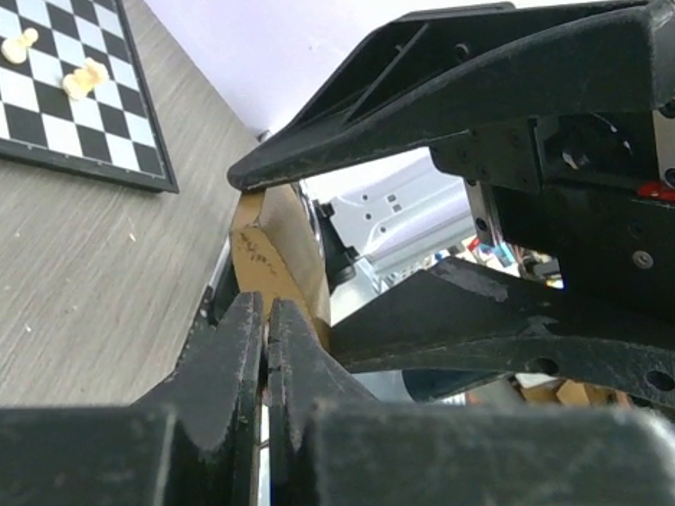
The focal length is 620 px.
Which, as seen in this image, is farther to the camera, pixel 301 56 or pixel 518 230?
pixel 301 56

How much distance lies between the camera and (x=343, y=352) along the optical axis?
0.709ft

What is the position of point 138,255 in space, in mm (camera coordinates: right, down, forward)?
(-186, 2, 567)

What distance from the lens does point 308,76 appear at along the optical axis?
2.841 feet

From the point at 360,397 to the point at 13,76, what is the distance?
1.700 ft

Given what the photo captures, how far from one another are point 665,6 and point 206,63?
793 millimetres

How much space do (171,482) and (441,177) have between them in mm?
558

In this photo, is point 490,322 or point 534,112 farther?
point 490,322

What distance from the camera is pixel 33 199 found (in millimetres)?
483

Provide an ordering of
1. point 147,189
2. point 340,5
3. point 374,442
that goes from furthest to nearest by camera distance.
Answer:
point 340,5 → point 147,189 → point 374,442

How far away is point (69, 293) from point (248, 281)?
0.351m

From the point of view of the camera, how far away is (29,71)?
0.510 m

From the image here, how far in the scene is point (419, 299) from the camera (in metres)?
0.232

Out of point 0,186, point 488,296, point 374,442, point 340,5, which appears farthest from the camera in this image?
point 340,5

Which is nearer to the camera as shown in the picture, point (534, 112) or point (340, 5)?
point (534, 112)

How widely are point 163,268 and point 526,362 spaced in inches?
17.69

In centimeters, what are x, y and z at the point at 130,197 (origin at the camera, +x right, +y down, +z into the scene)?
(-20.3, -5.4, 59.1)

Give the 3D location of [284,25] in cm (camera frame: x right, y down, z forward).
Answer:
(-7.2, -30.7, 82.2)

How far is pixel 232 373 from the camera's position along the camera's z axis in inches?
3.63

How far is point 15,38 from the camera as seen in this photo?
49.2 centimetres

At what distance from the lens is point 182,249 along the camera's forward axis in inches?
24.74

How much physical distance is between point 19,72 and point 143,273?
206 millimetres

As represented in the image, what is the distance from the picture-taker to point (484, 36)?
0.593 feet
